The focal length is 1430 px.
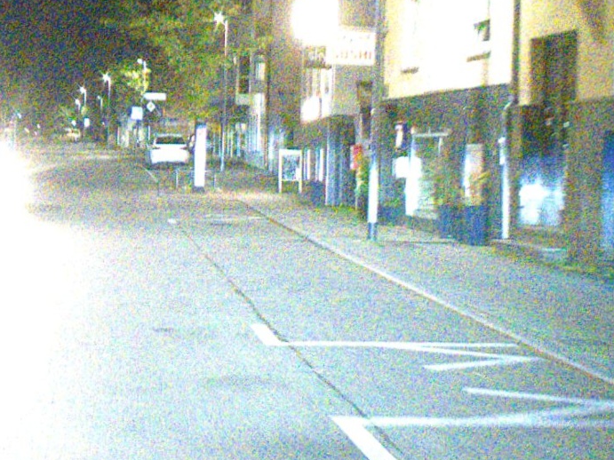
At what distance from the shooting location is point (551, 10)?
64.5 feet

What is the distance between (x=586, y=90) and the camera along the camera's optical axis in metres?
18.5

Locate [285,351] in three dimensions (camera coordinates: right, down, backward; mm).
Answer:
(-163, 850, -10719)

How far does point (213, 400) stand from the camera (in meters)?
8.73

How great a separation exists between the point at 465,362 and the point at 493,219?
36.8 feet

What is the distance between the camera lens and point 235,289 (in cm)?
1500

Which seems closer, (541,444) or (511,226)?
(541,444)

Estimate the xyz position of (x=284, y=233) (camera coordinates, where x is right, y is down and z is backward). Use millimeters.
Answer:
(-386, 41, -24119)

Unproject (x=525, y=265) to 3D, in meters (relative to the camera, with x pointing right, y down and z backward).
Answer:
(2.69, 0.40, -18.46)

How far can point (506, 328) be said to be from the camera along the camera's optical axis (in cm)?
1220

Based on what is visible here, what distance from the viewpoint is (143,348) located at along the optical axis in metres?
10.7

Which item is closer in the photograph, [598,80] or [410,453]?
[410,453]

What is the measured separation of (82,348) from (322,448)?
3648 mm

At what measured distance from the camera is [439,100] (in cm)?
2419

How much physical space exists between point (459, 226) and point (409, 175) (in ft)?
11.9

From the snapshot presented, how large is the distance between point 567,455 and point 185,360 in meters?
3.52

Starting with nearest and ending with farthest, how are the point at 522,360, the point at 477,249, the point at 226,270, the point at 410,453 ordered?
the point at 410,453, the point at 522,360, the point at 226,270, the point at 477,249

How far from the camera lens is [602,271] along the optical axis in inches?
694

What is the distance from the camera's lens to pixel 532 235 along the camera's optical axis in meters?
19.8

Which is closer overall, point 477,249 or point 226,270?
point 226,270

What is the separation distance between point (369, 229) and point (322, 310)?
38.0 feet

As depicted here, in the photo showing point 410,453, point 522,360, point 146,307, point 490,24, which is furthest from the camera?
point 490,24

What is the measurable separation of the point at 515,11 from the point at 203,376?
41.4 feet
